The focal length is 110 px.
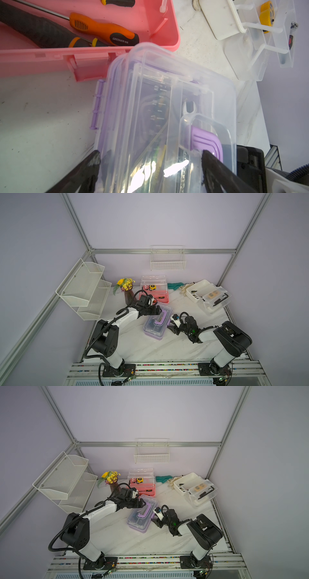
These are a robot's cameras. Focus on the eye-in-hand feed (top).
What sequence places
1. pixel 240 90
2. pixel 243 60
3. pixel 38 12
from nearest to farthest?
1. pixel 38 12
2. pixel 243 60
3. pixel 240 90

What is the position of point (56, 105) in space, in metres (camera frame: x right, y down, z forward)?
(-0.134, 0.014, 0.151)

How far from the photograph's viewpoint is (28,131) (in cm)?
13.6

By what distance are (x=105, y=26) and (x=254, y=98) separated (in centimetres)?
59.7

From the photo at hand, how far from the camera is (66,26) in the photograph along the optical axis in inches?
6.41

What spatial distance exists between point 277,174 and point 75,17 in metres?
0.388

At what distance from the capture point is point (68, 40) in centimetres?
13.7

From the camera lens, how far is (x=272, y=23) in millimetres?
345

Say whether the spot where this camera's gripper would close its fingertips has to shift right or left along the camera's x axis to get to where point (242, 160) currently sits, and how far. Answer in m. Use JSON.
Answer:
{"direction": "right", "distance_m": 0.156}

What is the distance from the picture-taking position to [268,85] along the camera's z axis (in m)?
0.489

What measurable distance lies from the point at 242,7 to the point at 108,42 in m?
0.346

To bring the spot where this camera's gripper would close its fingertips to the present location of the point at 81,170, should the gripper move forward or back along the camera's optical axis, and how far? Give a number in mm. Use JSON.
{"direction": "back", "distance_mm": 24}

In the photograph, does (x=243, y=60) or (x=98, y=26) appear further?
(x=243, y=60)

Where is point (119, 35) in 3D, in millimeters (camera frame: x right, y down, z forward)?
(-54, -90, 174)

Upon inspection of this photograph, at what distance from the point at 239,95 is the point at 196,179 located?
415 mm

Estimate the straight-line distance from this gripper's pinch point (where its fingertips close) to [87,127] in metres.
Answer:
0.122

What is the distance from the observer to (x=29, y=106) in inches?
5.43

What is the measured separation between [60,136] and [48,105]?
0.043 metres

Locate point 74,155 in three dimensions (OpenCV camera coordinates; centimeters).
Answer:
(-11.2, 8.2, 15.4)

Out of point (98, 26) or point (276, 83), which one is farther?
point (276, 83)

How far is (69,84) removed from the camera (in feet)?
0.523

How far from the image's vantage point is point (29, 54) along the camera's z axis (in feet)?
0.308

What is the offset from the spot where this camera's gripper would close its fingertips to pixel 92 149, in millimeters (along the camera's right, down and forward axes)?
(-93, 28, 70)

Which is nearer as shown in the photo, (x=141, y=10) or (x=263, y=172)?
(x=263, y=172)

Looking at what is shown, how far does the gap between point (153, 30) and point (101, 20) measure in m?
0.096

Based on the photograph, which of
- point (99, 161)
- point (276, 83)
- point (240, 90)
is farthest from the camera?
point (276, 83)

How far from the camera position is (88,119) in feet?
0.545
